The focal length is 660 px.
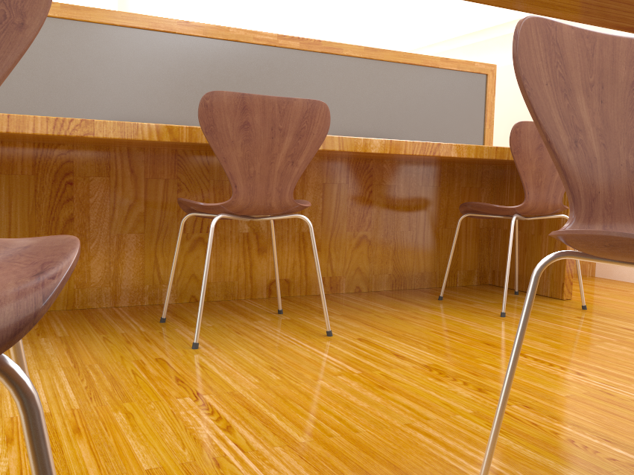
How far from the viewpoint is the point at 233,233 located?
2.50 m

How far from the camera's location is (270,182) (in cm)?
186

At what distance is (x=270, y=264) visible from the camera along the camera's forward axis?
101 inches

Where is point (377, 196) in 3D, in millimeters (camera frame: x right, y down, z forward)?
(254, -173, 2772)

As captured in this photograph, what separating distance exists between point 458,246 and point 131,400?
196 cm

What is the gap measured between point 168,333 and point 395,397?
2.69 feet

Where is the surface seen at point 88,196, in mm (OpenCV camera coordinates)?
(-775, -137, 2254)

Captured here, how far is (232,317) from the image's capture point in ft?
7.20

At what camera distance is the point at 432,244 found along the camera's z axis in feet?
9.59

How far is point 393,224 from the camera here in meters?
2.82

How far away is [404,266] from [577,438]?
67.0 inches

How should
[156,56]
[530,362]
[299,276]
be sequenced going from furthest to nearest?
[299,276]
[156,56]
[530,362]

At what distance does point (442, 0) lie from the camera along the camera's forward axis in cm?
460

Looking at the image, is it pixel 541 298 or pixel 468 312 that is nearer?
pixel 468 312

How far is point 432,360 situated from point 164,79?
4.60 ft

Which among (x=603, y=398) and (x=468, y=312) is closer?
(x=603, y=398)

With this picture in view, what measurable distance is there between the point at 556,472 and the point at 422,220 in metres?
1.90

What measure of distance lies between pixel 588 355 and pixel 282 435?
102cm

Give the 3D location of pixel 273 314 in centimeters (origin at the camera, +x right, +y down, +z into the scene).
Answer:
(-15, 26, 226)

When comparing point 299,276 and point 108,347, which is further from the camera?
point 299,276

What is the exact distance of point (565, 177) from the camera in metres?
0.93

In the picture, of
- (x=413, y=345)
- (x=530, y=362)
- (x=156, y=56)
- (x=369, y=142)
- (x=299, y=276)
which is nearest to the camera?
(x=530, y=362)

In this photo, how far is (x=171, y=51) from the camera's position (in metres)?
2.39
